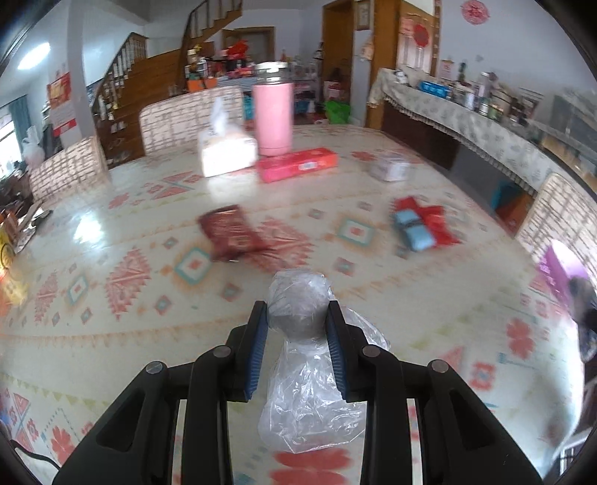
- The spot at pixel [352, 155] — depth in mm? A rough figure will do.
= 430
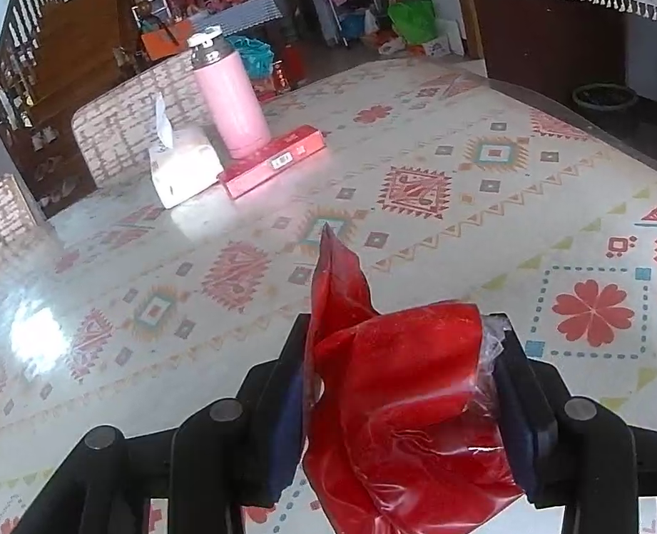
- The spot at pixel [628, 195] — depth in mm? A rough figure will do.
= 299
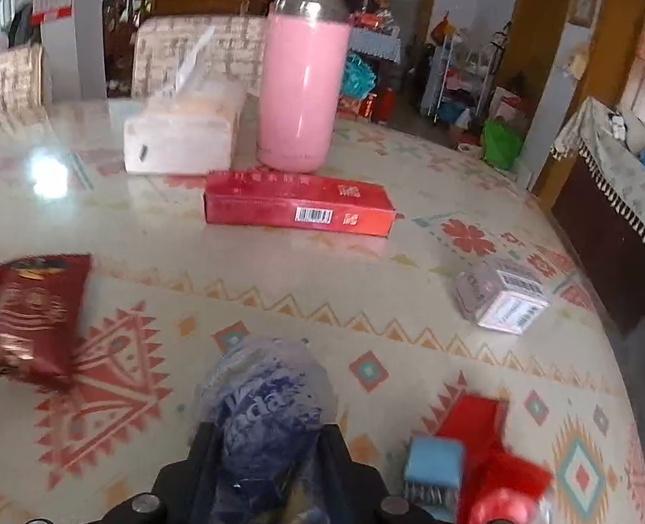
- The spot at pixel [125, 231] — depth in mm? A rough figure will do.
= 235
